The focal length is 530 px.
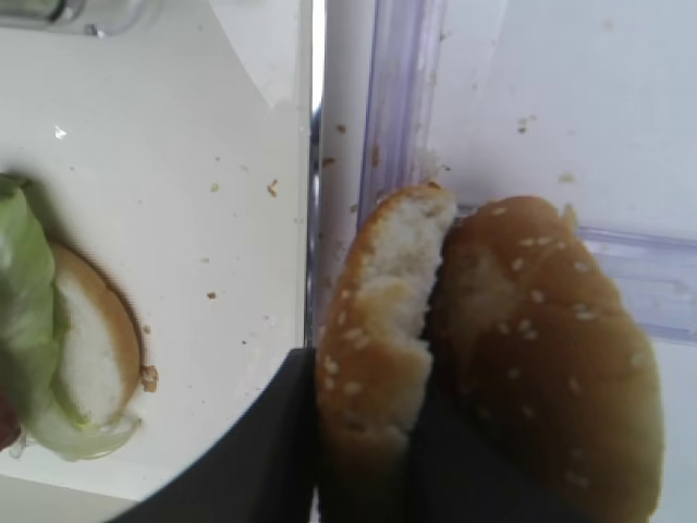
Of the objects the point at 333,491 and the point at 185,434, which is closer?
the point at 333,491

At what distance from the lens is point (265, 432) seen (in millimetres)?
82

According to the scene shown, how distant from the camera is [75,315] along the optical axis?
0.18 meters

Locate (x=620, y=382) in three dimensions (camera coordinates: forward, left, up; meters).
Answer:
(0.085, -0.043, -0.022)

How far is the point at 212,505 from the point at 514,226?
0.08 meters

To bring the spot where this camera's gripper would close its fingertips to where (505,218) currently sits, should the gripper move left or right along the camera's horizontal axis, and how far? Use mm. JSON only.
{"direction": "right", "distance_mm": 33}

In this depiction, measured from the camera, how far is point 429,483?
0.230 ft

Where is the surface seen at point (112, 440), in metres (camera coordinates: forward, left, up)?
(0.215, 0.096, -0.079)

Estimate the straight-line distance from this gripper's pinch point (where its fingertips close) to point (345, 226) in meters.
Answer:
0.07

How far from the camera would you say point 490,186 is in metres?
0.16

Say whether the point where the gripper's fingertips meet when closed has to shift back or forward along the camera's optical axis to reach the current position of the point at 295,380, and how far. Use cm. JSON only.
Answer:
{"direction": "back", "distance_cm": 2.0}

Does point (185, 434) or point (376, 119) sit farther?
point (185, 434)

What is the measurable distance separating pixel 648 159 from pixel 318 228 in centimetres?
9.7

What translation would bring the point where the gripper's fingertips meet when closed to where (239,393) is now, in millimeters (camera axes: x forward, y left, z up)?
(91, 44, -26)

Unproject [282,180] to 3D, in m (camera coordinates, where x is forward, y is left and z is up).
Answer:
(0.165, 0.021, 0.020)

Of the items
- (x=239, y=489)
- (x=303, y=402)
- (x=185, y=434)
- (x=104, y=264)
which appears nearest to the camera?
(x=239, y=489)

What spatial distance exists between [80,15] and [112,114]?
2.56 inches

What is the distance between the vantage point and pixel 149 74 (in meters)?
0.16

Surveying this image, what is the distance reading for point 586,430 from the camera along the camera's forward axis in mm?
84

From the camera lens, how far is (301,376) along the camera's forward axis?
3.97 inches

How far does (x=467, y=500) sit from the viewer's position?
0.214 feet

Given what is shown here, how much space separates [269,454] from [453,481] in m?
0.03

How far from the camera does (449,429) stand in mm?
84

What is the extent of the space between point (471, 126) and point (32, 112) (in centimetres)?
13.4

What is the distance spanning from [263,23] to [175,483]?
118mm

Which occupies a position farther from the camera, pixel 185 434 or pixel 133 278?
pixel 185 434

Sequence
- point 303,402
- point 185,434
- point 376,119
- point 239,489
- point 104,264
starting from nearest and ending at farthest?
point 239,489 < point 303,402 < point 376,119 < point 104,264 < point 185,434
